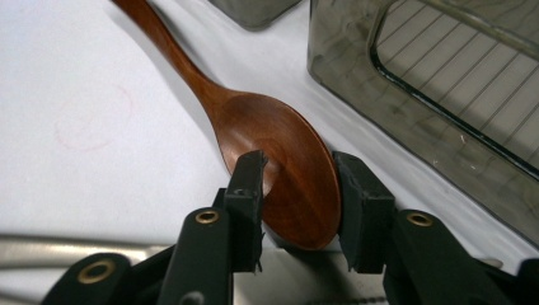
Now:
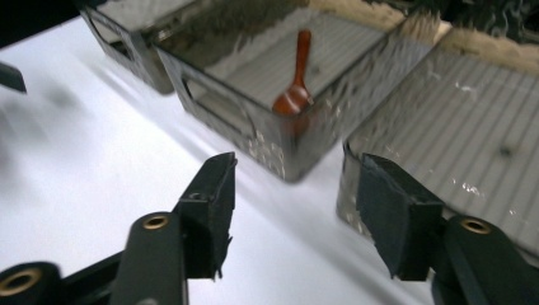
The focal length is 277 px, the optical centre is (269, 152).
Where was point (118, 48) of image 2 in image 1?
out of view
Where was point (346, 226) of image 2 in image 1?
[318, 85]
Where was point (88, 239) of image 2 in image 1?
out of view
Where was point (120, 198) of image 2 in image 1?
[18, 35]
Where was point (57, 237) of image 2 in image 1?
out of view
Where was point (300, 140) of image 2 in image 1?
out of view
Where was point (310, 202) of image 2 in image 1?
[275, 54]
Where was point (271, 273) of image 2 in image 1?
[202, 136]
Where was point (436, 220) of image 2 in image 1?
on the gripper
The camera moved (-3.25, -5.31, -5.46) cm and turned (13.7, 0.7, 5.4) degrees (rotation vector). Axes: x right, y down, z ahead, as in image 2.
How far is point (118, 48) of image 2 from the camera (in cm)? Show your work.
In image 1: out of view, so can't triangulate
Depth by eye ≈ 31.3 cm
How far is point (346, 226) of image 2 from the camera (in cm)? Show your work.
In image 1: (318, 85)
Lens distortion: small
With the camera's turn undone = (318, 85) rotated by (-13.7, -0.7, -5.4) degrees = (310, 148)
Disparity in y = 148 − 226 = -78 px
Pixels from centre = 148 − 152 = -4 px
Depth = (focal length × move down − pixels from centre × move ahead) ÷ disparity = (277 × (-5.31) − (-4) × (-5.46)) ÷ (-78) = (-1470.87 − 21.84) ÷ (-78) = -1492.71 ÷ (-78) = 19.1 cm
